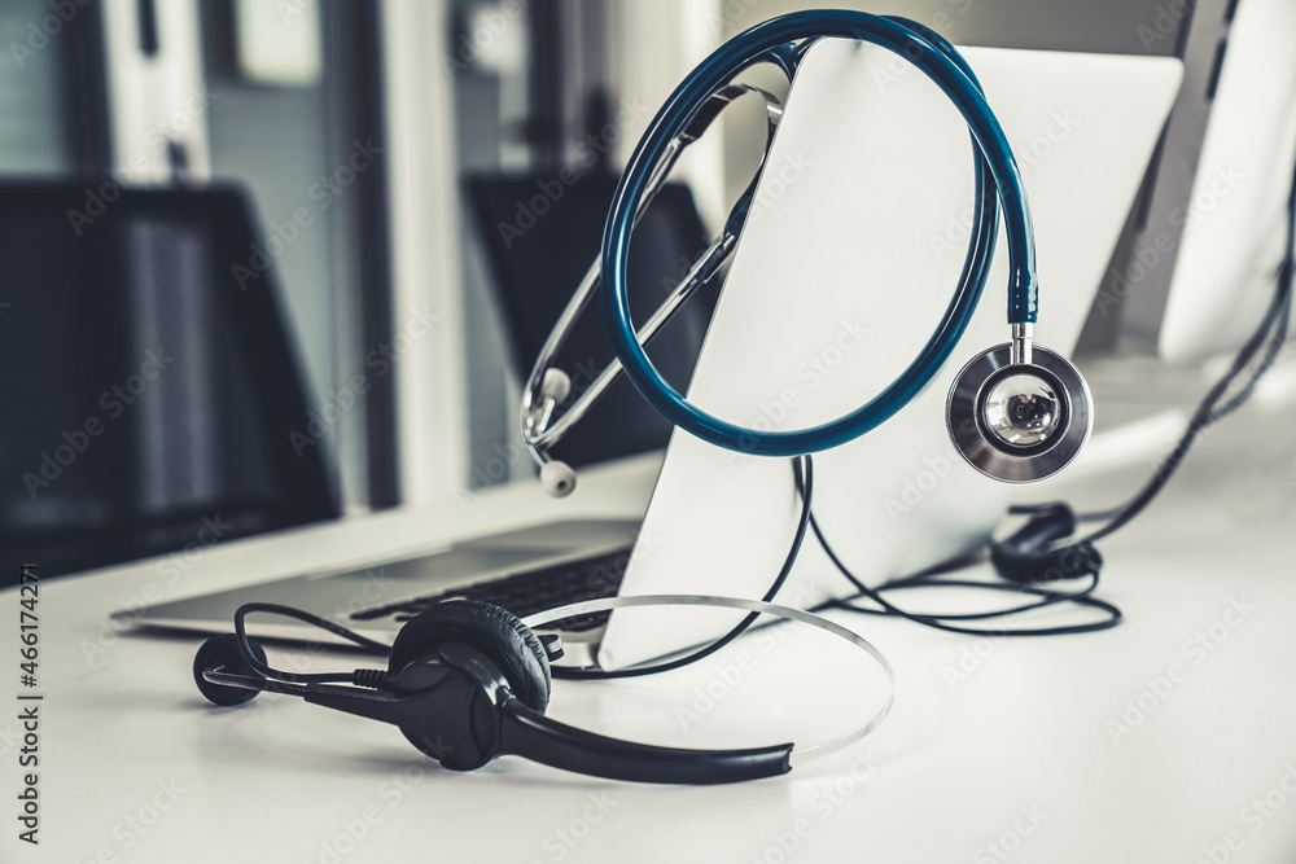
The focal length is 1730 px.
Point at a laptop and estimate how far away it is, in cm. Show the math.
Position in the image: (824, 350)
Edges: (202, 630), (1174, 62)
Size in the image = √((1174 − 202)² + (630 − 62)²) = 1126 px
True size ≈ 40.9 cm
Depth = focal length × true size ÷ size in the image = 1730 × 40.9 ÷ 1126 = 62.8 cm
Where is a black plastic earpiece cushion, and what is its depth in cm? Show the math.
Position in the image: (481, 637)
Edges: (407, 622), (548, 666)
Size in the image = √((548 − 407)² + (666 − 622)²) = 148 px
True size ≈ 4.6 cm
Depth = focal length × true size ÷ size in the image = 1730 × 4.6 ÷ 148 = 53.8 cm
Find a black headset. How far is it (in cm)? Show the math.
Position in the image: (468, 698)
Edges: (209, 641), (789, 766)
Size in the image = √((789 − 209)² + (766 − 641)²) = 593 px
True size ≈ 18.1 cm
Depth = focal length × true size ÷ size in the image = 1730 × 18.1 ÷ 593 = 52.8 cm
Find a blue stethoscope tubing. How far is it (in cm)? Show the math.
Position in the image: (975, 262)
Edges: (644, 394), (979, 87)
Size in the image = √((979 − 644)² + (394 − 87)²) = 454 px
True size ≈ 14.8 cm
Depth = focal length × true size ÷ size in the image = 1730 × 14.8 ÷ 454 = 56.4 cm
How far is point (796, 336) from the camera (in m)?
0.603
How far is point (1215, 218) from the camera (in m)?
0.853
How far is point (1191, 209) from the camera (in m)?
0.848
